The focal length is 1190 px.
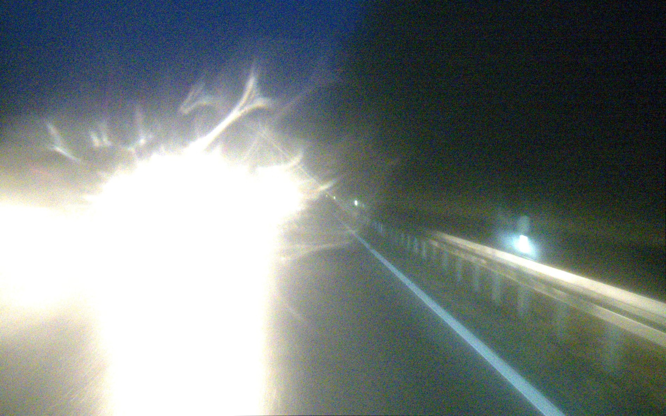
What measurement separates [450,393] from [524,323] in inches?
178

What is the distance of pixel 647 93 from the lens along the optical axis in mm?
23498

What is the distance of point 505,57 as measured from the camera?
3912cm

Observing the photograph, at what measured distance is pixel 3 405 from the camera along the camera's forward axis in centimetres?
827

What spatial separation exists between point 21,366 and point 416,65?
39203 mm

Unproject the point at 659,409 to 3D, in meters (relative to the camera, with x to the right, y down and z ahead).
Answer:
(2.37, 1.48, 8.57)

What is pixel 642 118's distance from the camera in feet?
76.9

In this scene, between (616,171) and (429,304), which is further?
(616,171)

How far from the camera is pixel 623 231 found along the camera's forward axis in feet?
55.3

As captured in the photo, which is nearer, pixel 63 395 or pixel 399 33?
pixel 63 395

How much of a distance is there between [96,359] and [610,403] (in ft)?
15.6

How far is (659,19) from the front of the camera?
79.1 ft

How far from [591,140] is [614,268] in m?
13.0

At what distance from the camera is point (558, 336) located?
1226cm

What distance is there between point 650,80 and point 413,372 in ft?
43.7

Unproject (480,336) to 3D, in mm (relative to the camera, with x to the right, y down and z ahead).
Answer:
(1537, 1349, 12193)

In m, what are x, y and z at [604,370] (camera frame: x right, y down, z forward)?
(2.35, 1.42, 10.23)

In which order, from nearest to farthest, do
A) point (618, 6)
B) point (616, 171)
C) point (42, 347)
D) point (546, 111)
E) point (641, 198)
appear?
1. point (42, 347)
2. point (641, 198)
3. point (616, 171)
4. point (618, 6)
5. point (546, 111)

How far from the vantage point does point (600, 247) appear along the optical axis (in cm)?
1717

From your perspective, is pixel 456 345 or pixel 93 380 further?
pixel 456 345

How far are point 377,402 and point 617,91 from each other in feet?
59.7

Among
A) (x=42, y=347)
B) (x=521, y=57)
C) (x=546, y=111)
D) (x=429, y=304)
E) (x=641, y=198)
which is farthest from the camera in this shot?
(x=521, y=57)

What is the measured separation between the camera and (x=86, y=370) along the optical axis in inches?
390
